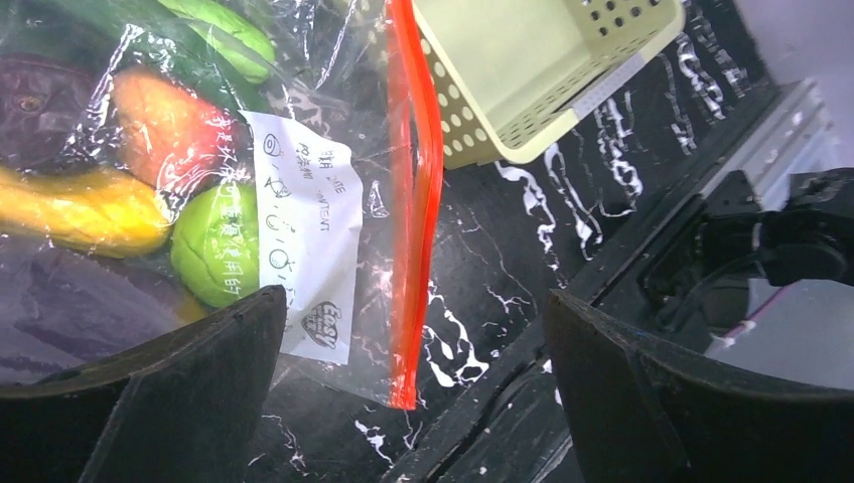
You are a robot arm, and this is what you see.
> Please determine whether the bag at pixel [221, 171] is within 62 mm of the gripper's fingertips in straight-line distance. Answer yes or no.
No.
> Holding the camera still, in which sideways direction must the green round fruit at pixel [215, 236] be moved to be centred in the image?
Right.
